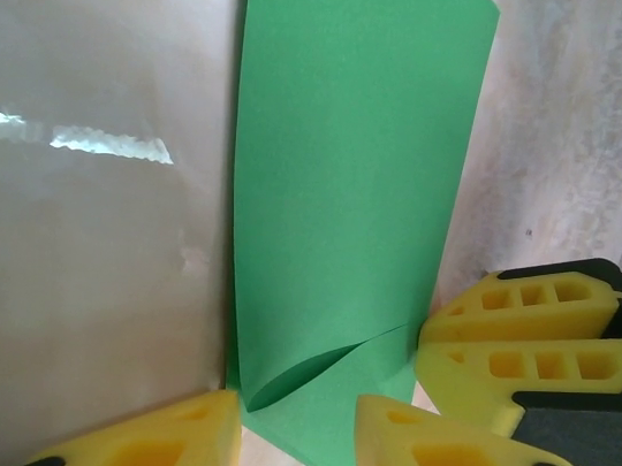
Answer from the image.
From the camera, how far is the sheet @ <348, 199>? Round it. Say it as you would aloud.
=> Eleven centimetres.
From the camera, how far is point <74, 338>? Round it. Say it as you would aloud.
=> Seven centimetres.
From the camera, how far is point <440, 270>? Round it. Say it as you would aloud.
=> Seventeen centimetres.
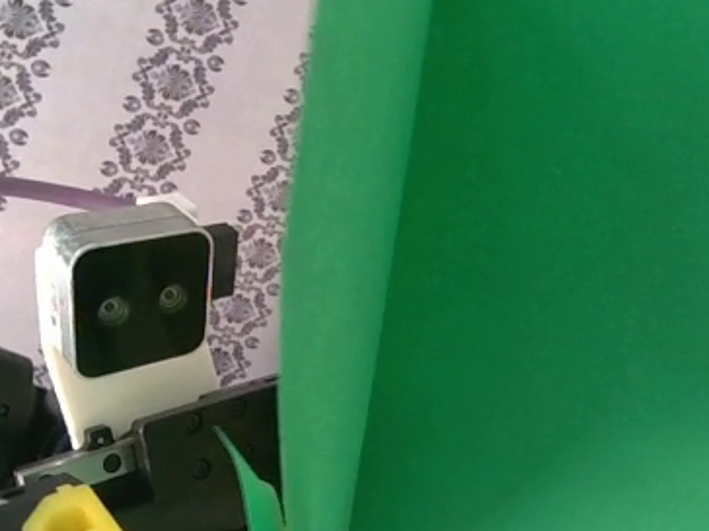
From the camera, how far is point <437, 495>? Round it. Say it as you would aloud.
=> Fourteen centimetres.
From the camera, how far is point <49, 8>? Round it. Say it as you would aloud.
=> Sixty-one centimetres.
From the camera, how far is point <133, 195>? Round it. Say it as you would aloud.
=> Sixty-seven centimetres.
